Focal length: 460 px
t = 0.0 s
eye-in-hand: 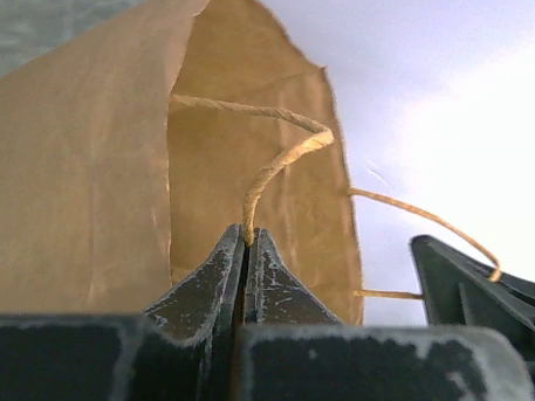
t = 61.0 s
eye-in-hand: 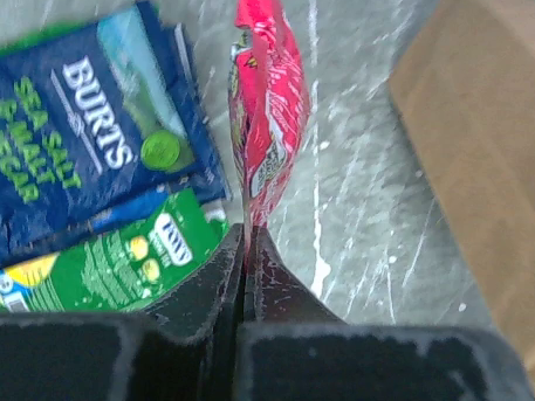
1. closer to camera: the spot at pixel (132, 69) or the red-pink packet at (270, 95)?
red-pink packet at (270, 95)
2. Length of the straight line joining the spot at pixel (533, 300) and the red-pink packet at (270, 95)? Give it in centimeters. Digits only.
23.4
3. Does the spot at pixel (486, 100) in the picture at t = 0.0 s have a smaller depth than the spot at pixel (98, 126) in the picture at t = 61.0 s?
no
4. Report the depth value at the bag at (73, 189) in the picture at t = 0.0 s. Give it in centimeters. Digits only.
22.5
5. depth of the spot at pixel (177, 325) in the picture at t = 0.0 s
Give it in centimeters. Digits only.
7.4
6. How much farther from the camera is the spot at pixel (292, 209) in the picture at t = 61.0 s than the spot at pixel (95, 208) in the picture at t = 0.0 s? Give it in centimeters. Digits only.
23.7
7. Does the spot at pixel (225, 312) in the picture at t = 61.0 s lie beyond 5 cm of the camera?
yes
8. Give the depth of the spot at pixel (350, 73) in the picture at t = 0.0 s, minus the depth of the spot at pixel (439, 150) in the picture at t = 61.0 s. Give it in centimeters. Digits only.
42.3
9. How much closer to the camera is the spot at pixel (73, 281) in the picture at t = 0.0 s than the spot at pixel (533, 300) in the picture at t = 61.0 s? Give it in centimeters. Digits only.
6.7
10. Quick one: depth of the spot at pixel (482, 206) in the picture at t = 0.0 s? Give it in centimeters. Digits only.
72.6
